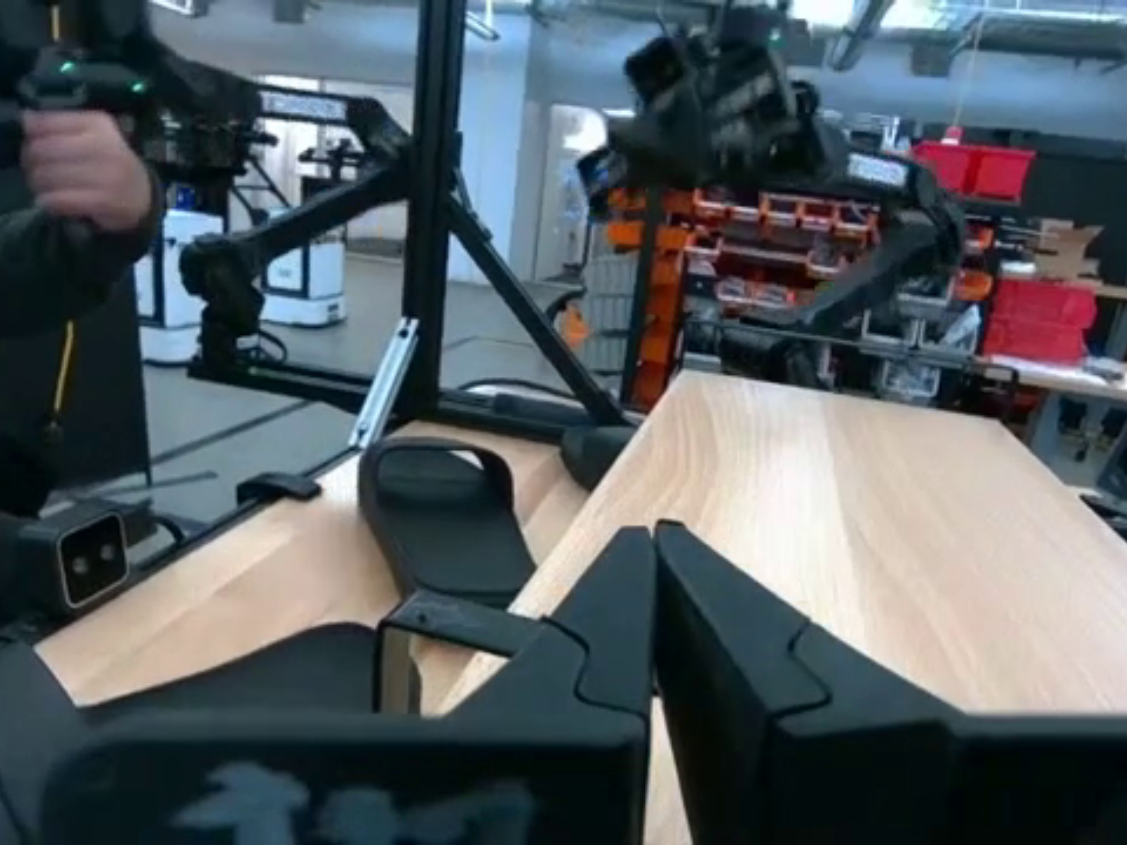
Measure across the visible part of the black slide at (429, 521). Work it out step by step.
Real span ≈ 10.5 cm
Edges: (364, 518), (516, 527)
Apparent span = √((516 - 364)² + (527 - 518)²) = 152 px
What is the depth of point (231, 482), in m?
2.361
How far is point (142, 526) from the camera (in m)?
0.445
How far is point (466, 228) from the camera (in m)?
0.727
